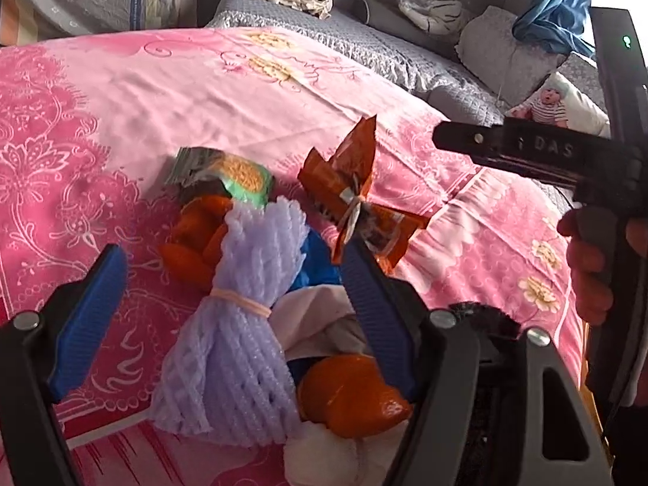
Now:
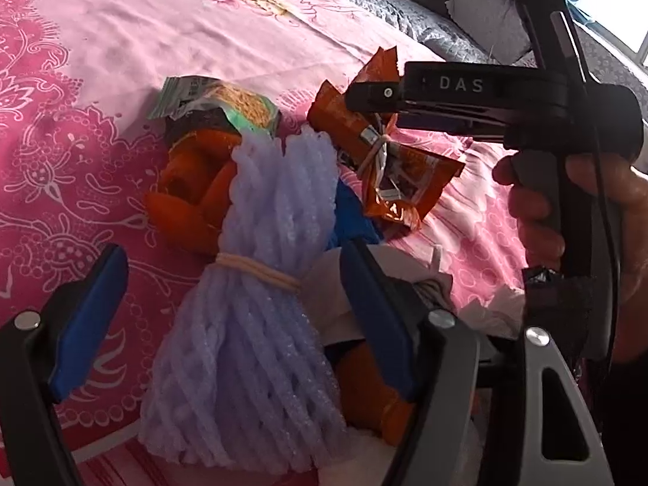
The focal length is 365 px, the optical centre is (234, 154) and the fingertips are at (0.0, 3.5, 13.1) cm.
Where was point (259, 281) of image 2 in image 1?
[239, 307]
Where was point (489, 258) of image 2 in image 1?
[457, 297]
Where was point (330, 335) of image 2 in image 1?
[296, 352]
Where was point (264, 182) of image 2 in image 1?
[246, 238]
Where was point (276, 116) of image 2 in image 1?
[269, 181]
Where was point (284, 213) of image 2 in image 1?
[258, 261]
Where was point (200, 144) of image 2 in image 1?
[204, 207]
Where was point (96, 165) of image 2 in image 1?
[123, 220]
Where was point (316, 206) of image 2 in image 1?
[282, 257]
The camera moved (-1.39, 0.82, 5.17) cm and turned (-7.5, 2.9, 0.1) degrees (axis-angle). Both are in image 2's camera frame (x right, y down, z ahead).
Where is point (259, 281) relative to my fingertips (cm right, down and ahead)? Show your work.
In image 1: (239, 307)
Lens distortion: small
Corrected for the turn = (239, 307) rotated by (7.5, -2.9, -0.1) degrees = (221, 254)
Disparity in x = 221 - 259 = -38 px
Pixels from centre = 221 - 234 = -13 px
Depth = (focal length · move right - pixels from centre · move ahead) / disparity = (365 · (-1.39) - (-13) · 5.17) / (-38) = (-507.35 - (-67.21)) / (-38) = -440.14 / (-38) = 11.6 cm
Right of the camera ≈ 0.8 cm
Down from the camera ≈ 4.2 cm
Offset = (right, down, depth) - fingertips = (0.8, 4.2, 11.6) - (0.0, 3.5, 13.1) = (0.8, 0.7, -1.5) cm
Would closing now pinch that exact spot? yes
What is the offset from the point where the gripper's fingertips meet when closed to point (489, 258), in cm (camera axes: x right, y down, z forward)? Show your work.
In image 1: (457, 297)
Lens distortion: too large to triangulate
Estimated depth ≈ 19.7 cm
Right of the camera ≈ 17.5 cm
Down from the camera ≈ 7.1 cm
Offset = (right, down, depth) - fingertips = (17.5, 7.1, 19.7) - (0.0, 3.5, 13.1) = (17.5, 3.6, 6.6) cm
Would closing now pinch that exact spot? no
